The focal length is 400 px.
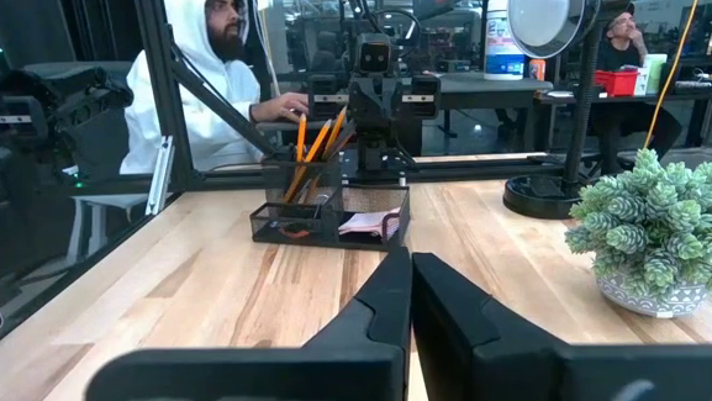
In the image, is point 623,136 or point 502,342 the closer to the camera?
point 502,342

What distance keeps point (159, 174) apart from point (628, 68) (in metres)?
2.521

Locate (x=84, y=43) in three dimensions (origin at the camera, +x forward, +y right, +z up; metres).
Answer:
(2.320, -1.542, 0.893)

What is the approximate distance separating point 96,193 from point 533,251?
0.786 m

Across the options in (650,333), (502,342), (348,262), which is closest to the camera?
(502,342)

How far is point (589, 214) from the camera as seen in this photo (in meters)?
0.357

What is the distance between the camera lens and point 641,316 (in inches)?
14.29

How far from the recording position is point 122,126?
0.906 metres

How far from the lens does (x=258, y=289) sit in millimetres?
447

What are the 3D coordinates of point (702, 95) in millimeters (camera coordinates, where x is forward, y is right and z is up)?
(2161, 1990, 602)

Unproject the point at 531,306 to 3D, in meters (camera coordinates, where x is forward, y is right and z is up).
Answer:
(0.387, 0.173, -0.105)

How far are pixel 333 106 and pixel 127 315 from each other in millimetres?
350

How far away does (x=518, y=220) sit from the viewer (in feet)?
1.890

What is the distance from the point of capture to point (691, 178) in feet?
1.018

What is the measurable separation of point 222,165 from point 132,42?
2255 mm

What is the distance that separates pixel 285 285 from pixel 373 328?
401 mm

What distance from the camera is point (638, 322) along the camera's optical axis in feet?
1.163

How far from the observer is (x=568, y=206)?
56.7 centimetres

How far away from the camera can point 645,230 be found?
31.6 centimetres

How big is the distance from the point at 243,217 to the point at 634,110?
2.577 m

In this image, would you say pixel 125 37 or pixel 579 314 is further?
pixel 125 37

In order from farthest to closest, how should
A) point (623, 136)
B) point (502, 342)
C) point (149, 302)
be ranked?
point (623, 136) → point (149, 302) → point (502, 342)
